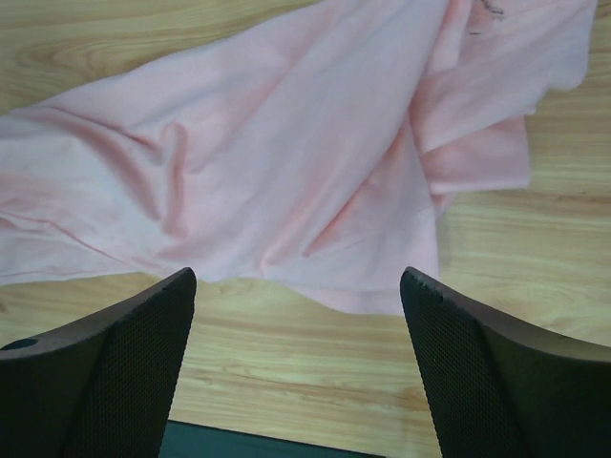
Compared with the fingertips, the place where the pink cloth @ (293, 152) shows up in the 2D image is higher.
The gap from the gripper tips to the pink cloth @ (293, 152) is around 0.151 m.
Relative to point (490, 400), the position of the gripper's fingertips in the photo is higher.
